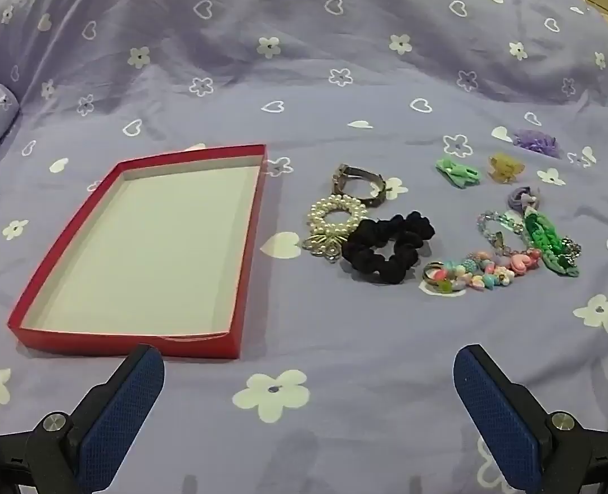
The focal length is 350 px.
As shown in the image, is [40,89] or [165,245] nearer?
[165,245]

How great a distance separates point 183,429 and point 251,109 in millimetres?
478

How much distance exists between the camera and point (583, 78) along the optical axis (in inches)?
19.69

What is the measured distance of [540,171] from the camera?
15.58 inches

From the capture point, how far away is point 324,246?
0.992 ft

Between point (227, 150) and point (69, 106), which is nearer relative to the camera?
point (227, 150)

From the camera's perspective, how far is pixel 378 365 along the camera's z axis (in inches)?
7.68

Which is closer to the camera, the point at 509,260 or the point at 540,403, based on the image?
the point at 540,403

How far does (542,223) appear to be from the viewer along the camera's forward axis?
29.6 cm

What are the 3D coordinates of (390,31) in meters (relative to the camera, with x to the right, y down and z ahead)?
(0.162, -0.407, 0.553)

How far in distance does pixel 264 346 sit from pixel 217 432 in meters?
0.072

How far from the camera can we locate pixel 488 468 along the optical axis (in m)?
0.138

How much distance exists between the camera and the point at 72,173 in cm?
44.4

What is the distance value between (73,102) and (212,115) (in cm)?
31.3

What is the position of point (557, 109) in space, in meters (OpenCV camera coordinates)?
(0.519, -0.284, 0.532)

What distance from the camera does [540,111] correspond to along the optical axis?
0.541 metres

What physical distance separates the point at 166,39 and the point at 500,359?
668 millimetres

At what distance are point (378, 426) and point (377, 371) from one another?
0.036 meters

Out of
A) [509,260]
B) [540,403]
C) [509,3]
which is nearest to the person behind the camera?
[540,403]

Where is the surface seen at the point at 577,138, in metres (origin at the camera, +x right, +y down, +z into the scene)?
(0.551, -0.222, 0.516)

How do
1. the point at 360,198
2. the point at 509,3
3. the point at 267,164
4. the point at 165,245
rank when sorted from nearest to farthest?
the point at 165,245
the point at 360,198
the point at 267,164
the point at 509,3

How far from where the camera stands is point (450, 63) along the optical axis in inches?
21.67

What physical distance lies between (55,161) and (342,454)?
1.970 ft
